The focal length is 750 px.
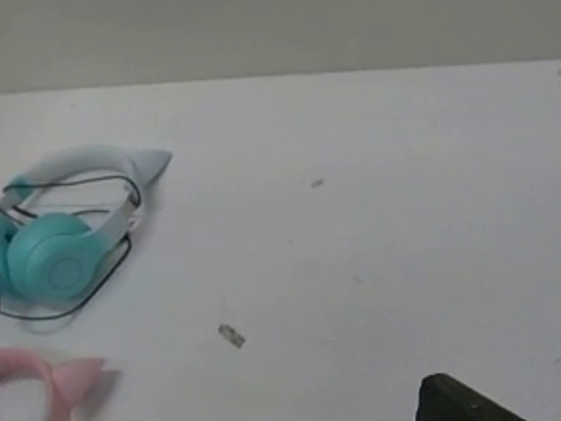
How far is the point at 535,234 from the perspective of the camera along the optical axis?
595mm

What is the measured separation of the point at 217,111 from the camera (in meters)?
0.82

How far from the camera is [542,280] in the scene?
56.7 cm

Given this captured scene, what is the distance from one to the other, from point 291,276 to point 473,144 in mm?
194

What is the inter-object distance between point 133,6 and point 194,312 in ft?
1.12

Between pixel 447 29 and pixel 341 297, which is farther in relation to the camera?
pixel 447 29

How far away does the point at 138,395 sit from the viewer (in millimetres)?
624

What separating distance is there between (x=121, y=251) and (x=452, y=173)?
0.32 meters

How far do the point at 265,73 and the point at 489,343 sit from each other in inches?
15.79

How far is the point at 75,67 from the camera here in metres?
0.91

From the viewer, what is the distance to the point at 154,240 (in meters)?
0.73

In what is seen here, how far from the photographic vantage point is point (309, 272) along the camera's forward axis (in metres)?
0.64

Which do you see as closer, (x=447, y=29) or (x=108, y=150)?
(x=447, y=29)

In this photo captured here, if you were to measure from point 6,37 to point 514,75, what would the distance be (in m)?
0.58

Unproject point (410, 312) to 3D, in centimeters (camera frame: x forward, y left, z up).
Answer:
(58.7, -10.0, -8.0)

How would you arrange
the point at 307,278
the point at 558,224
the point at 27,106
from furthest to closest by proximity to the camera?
the point at 27,106 > the point at 307,278 > the point at 558,224

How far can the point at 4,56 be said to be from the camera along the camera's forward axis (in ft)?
3.06

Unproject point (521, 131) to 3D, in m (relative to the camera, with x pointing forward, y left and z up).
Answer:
(0.660, -0.203, 0.065)

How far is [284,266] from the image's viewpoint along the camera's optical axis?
0.66 meters

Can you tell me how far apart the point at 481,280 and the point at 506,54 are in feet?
0.77

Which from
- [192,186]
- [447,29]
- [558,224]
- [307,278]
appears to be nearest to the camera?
[558,224]

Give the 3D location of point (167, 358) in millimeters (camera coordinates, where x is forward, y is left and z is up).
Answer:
(639, 98, -129)
